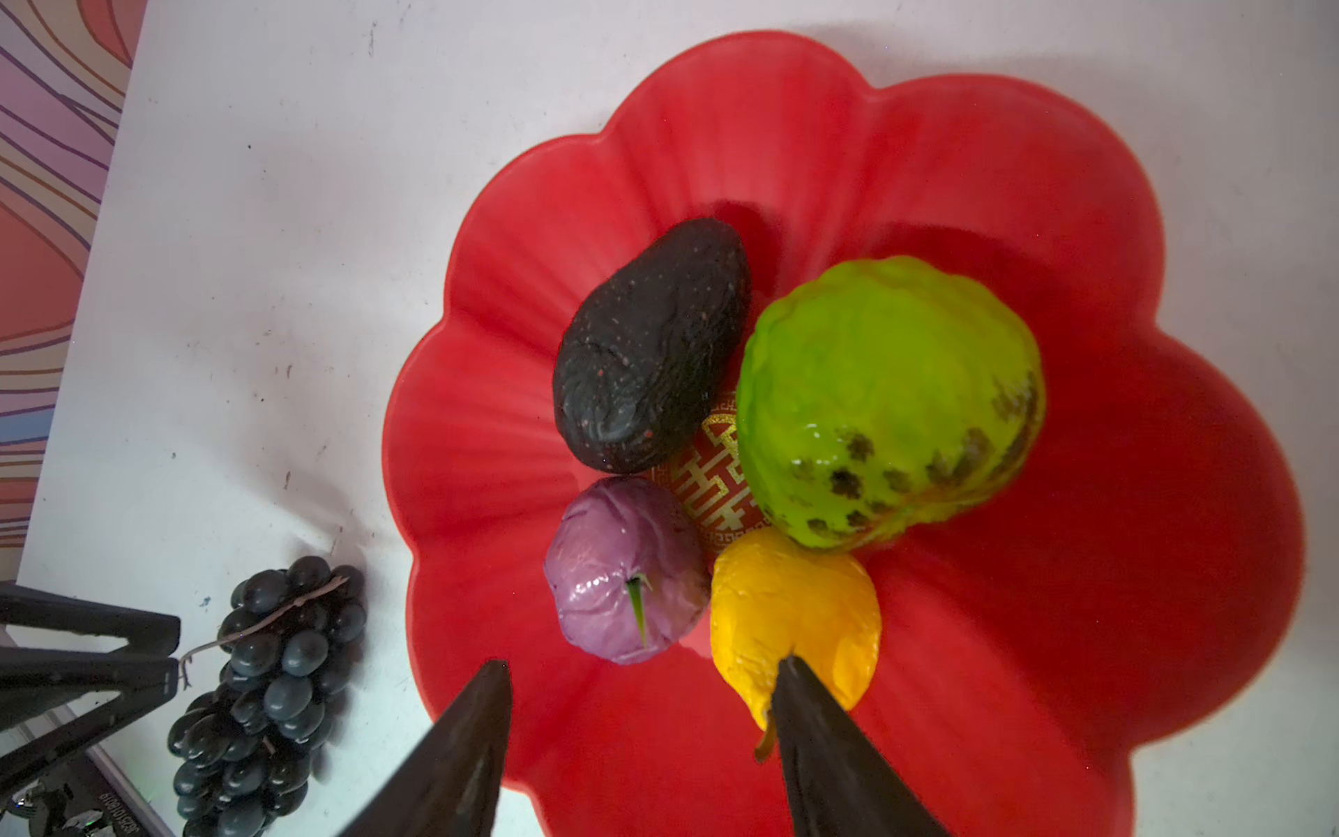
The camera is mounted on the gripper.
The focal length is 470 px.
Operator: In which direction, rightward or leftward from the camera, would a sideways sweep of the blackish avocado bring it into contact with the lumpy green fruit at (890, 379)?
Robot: Rightward
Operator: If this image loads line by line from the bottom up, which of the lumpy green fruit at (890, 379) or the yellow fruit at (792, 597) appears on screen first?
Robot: The yellow fruit
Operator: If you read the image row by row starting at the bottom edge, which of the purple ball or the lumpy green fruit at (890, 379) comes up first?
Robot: The purple ball
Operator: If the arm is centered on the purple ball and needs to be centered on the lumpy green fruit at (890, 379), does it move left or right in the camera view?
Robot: Right
